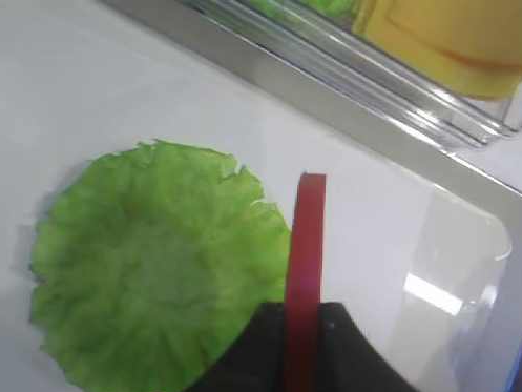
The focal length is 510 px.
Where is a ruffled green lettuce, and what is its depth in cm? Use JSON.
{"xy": [161, 249], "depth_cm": 23.3}
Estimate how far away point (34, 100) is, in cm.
24.6
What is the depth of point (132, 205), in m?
0.231
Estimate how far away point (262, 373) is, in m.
0.084
